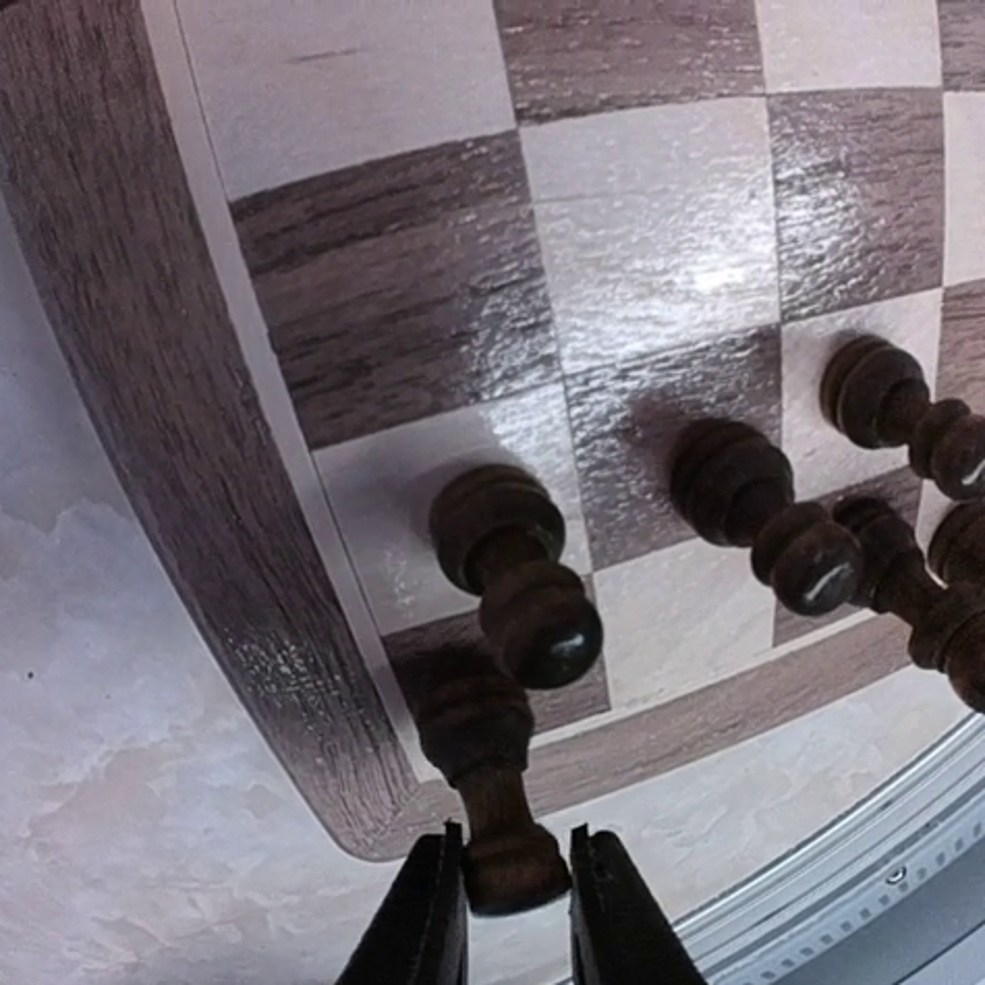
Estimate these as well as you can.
(1) As viewed from the wrist camera, by how much is the board @ (154, 415) above or below the gripper's line?
Solution: 2.5in up.
(2) what's the forward distance to the board @ (154, 415) from the fingertips along the approach axis
Solution: 0.4in.
(3) The board @ (154, 415), left or right of the fingertips, and how much?
Solution: 1.6in to the left.
